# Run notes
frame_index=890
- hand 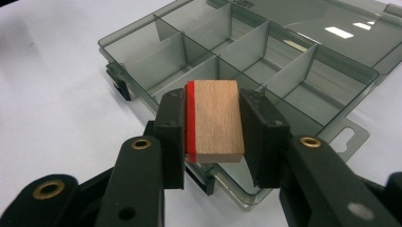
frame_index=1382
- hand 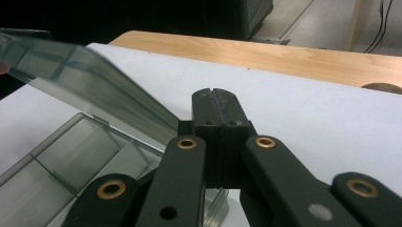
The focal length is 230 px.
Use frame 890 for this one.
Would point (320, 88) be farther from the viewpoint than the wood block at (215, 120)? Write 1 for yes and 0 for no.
1
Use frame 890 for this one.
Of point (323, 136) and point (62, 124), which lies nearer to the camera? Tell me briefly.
That's point (323, 136).
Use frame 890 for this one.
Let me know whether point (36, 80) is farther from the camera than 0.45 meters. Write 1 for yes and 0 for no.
0
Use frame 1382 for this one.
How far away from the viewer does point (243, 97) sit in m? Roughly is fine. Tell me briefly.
I'd say 0.28 meters.
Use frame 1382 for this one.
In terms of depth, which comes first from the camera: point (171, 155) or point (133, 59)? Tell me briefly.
Looks like point (171, 155).
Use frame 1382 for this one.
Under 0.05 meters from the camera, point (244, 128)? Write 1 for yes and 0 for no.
0
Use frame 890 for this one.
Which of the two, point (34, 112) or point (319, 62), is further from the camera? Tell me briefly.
The farther one is point (34, 112).
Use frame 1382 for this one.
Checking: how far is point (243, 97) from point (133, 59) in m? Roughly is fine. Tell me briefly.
It's about 0.24 meters.
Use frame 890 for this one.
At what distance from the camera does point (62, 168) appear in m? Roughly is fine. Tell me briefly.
Looks like 0.18 meters.
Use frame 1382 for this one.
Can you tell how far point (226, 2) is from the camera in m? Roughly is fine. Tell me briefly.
Estimated at 1.38 meters.
